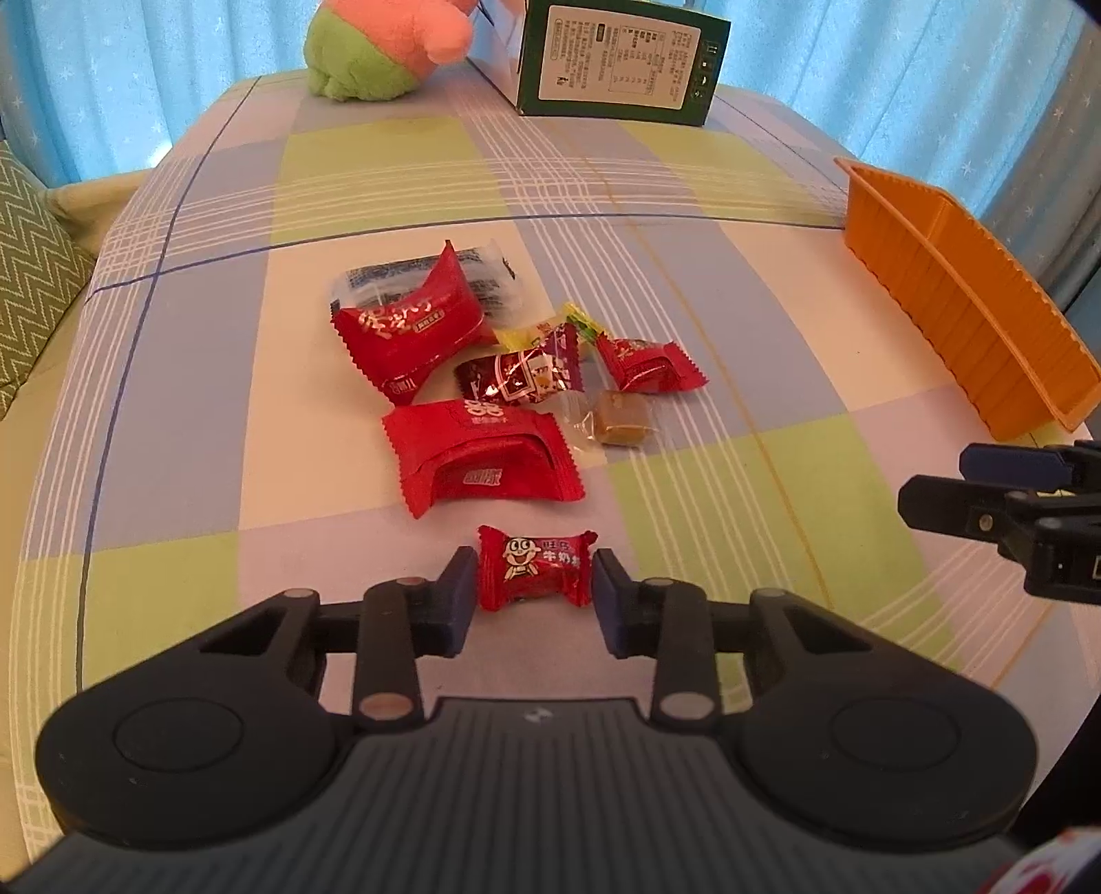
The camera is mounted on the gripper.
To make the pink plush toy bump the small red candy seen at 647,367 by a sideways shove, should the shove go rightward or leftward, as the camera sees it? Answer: rightward
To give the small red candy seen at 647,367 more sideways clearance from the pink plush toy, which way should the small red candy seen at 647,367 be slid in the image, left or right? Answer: right
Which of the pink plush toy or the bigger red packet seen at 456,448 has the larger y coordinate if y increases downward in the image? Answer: the bigger red packet
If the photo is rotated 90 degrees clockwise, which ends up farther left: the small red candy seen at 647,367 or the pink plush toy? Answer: the small red candy
